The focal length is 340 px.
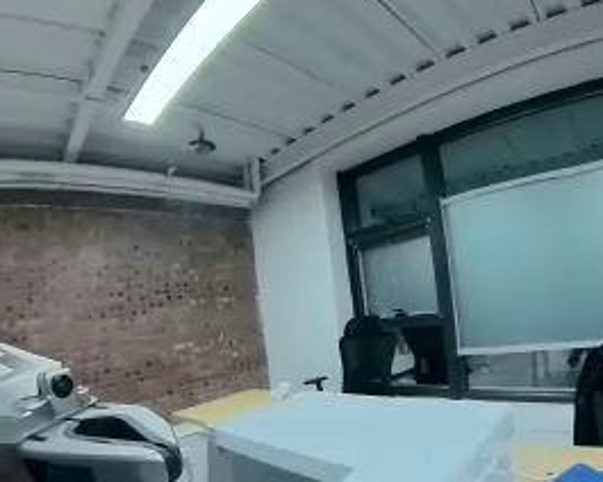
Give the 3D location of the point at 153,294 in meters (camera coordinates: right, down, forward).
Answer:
(-1.405, 0.457, 3.159)

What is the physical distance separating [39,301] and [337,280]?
259.4cm

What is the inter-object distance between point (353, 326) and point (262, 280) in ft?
4.85

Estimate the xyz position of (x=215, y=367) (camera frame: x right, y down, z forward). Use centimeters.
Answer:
(-92.0, 126.6, 336.2)

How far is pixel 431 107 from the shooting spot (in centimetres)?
256.7

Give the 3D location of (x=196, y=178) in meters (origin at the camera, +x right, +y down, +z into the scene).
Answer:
(-1.128, -0.699, 3.814)

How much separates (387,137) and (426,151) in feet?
1.14

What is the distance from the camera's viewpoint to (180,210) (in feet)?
11.76

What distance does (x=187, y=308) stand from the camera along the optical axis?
335.1 centimetres

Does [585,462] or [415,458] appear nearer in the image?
[415,458]

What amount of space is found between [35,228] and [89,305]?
798 millimetres

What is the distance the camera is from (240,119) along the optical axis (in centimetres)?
303.9

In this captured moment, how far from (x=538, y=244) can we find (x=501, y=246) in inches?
10.92

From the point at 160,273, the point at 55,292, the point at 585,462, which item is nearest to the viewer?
the point at 585,462

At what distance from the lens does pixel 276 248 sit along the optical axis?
12.374 ft

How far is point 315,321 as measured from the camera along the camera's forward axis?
129.88 inches

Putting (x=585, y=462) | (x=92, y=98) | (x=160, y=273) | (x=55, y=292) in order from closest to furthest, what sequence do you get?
(x=585, y=462), (x=92, y=98), (x=55, y=292), (x=160, y=273)

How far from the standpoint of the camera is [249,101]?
2806 mm

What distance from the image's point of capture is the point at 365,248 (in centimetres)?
336.2

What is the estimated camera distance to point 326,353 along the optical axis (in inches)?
124.32

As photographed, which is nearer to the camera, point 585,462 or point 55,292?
point 585,462

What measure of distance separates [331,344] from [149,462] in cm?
311.0

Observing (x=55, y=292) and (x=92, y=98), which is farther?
(x=55, y=292)
